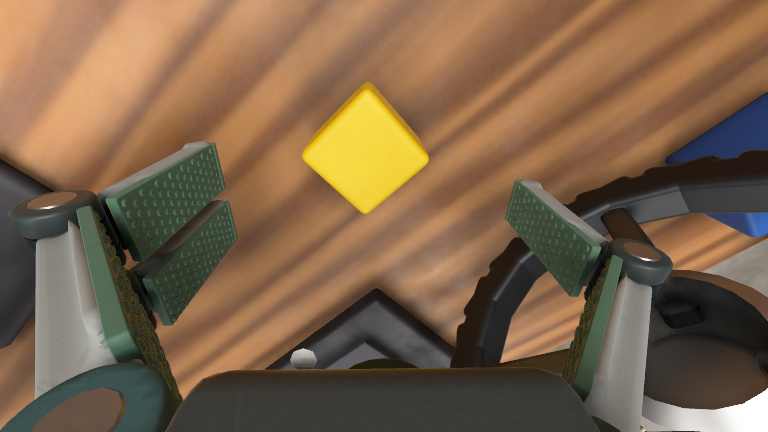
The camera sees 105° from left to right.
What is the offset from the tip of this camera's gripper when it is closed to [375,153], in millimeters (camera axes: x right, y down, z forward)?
(2, -27, 9)

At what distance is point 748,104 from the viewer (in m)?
0.225

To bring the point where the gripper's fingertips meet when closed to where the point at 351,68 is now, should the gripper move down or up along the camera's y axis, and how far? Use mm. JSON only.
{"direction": "up", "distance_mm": 90}

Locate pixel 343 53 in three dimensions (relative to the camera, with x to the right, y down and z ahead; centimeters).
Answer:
(-2.7, -10.9, 20.1)

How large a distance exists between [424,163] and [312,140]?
72 mm

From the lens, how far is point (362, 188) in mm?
196

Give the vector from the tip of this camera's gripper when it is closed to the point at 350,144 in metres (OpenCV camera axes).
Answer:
(-0.013, -0.032, 0.006)

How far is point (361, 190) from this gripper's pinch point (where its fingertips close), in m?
0.023

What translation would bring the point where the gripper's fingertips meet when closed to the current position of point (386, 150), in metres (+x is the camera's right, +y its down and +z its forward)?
(0.009, -0.029, 0.009)

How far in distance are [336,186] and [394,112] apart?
0.203 feet

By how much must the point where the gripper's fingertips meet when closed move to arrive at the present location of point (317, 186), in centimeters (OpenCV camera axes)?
(-4.8, -1.3, 7.3)

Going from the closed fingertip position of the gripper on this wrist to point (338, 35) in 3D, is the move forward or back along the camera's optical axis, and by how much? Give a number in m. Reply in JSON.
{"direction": "forward", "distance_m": 0.021}

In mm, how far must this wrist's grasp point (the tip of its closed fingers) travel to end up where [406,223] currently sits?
99

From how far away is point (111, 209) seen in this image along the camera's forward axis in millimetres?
99

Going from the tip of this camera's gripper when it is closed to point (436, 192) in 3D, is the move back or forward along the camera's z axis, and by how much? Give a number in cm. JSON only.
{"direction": "forward", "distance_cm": 7.9}

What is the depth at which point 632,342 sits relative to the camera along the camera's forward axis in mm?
84

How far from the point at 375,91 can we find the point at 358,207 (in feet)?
0.244

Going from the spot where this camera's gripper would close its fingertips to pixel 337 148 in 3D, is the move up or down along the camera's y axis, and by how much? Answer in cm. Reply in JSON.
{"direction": "up", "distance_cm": 3.0}

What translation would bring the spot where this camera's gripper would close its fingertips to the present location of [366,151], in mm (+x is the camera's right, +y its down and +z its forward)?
(-4, -29, 8)

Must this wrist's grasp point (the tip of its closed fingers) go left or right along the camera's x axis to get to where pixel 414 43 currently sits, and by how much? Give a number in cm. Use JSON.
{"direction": "right", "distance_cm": 2.7}
